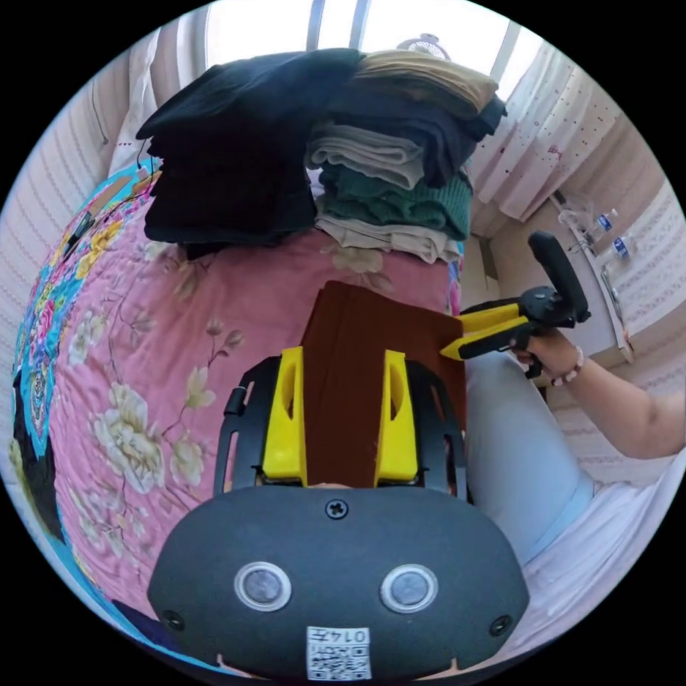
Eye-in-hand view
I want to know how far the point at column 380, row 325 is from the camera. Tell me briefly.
About 0.234 m from the camera.
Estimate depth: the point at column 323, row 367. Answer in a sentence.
That's 0.213 m.
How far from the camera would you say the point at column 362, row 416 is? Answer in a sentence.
It's 0.201 m away.
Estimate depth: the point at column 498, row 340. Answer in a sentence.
Its depth is about 0.177 m.
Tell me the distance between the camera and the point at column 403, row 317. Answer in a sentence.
It's about 0.238 m away.
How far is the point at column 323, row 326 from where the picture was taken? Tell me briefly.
About 0.230 m from the camera.
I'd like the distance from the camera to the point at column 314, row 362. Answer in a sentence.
The camera is 0.215 m from the point at column 314, row 362.
